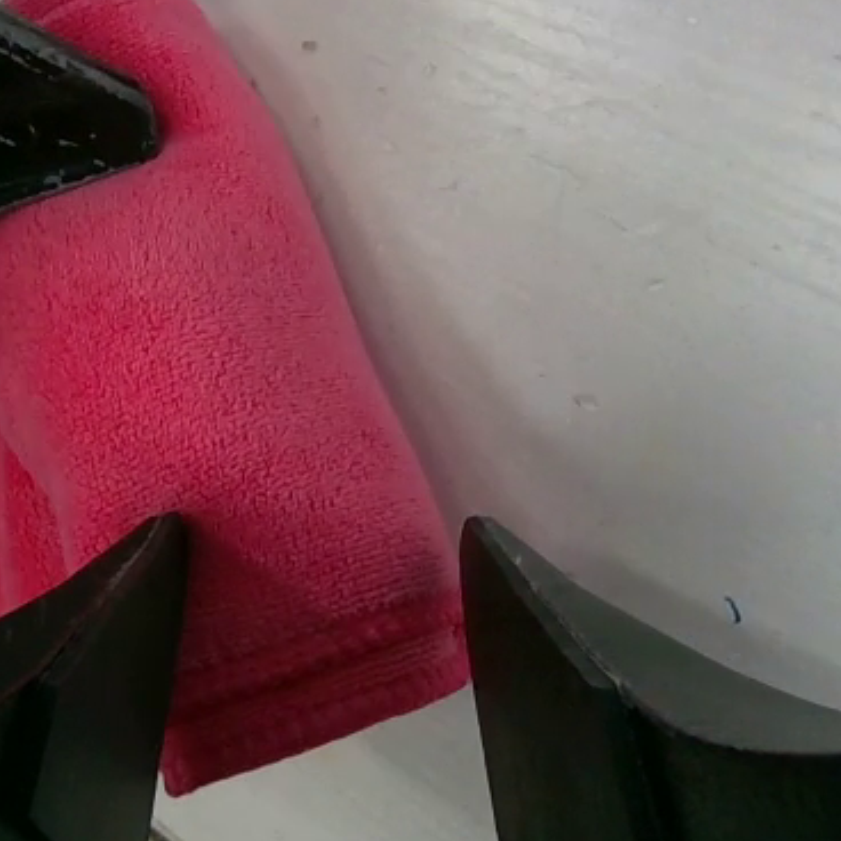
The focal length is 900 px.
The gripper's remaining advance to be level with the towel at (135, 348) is 29 mm.
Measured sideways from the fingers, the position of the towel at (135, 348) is 32 mm to the left.
